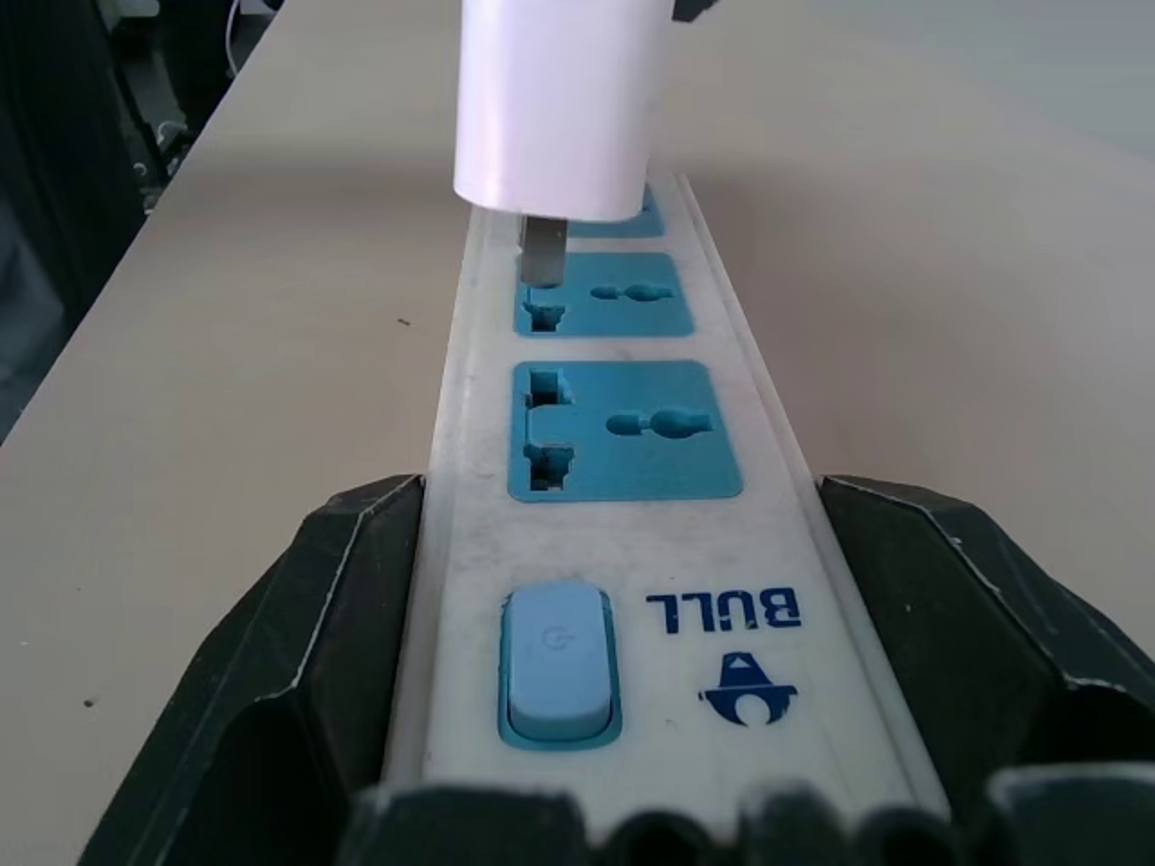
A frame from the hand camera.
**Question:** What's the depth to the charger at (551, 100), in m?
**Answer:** 0.084 meters

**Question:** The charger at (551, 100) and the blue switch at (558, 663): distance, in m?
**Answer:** 0.064 meters

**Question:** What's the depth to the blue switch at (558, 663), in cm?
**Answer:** 7.4 centimeters

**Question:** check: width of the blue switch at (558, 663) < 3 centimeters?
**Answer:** yep

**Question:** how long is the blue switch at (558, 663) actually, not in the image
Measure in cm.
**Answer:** 1.8 centimeters

